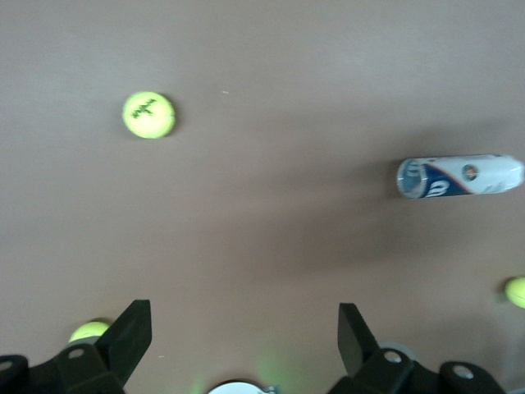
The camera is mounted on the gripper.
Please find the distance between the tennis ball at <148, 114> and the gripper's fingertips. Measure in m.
Roughly 0.372 m.
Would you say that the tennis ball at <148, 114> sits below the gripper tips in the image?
No.
